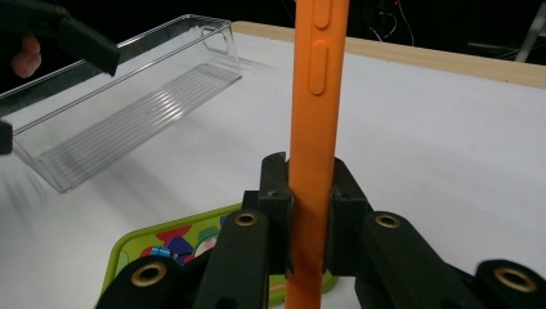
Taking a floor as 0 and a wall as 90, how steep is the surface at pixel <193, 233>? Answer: About 1°.
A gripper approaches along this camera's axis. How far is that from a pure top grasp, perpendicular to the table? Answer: About 47°.
